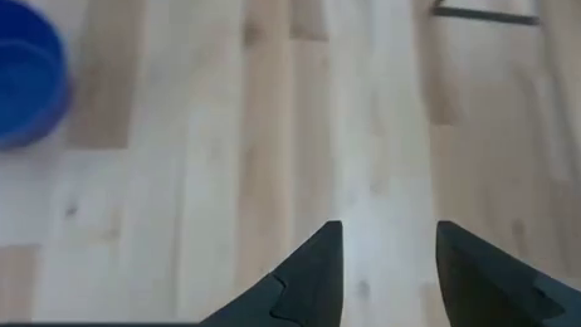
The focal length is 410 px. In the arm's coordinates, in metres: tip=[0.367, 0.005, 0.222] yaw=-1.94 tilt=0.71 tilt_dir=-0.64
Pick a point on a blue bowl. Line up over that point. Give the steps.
Blue bowl: pixel (6, 63)
Where the gripper would land: (298, 276)
Offset right in the image ≈ -0.238 m
Offset up in the image ≈ 0.157 m
Image right, in the arm's axes = (cos(yaw), sin(yaw)) = (cos(-1.94), sin(-1.94)) = (-0.361, -0.933)
Image up, in the arm's axes = (-sin(yaw), cos(yaw)) = (0.933, -0.361)
Move = offset right × image right + offset up × image up = -0.238 × (-0.361, -0.933) + 0.157 × (0.933, -0.361) = (0.232, 0.165) m
Target = tip + move = (0.367, 0.005) + (0.232, 0.165) = (0.599, 0.170) m
Length of the move = √(0.232² + 0.165²) = 0.285 m
Lined up already (within 0.02 m)? 0.285 ≥ 0.02, so no
